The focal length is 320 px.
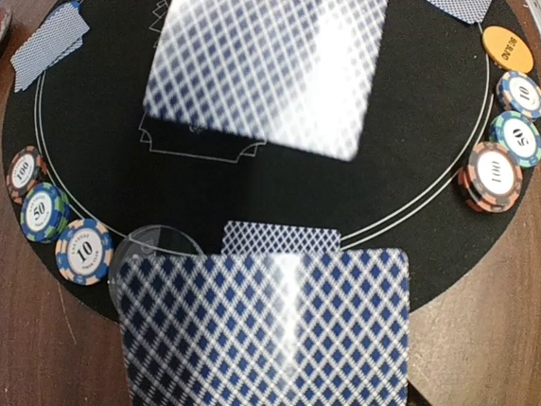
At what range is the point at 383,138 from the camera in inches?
6.95

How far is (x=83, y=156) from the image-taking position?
196 millimetres

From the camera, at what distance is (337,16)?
0.253 feet

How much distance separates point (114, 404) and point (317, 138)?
0.629 feet

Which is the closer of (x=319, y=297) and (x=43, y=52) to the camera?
(x=319, y=297)

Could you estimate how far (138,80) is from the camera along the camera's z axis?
207 millimetres

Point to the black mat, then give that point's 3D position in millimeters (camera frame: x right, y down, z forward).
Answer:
[257, 193], at (-7, -5, 175)

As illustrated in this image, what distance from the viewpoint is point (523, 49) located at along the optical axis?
0.182m

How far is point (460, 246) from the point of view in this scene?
155 mm

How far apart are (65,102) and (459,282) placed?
0.999 feet

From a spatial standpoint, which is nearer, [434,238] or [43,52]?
[434,238]

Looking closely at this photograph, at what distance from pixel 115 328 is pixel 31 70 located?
251mm

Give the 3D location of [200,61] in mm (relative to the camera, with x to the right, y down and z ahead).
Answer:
(-18, -36, 75)

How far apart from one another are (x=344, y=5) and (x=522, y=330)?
0.198 m

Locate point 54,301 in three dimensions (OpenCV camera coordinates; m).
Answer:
(-0.147, 0.065, 0.175)

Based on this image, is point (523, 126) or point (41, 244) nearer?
point (523, 126)

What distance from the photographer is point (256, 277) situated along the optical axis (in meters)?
0.062

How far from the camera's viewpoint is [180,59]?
0.245 feet
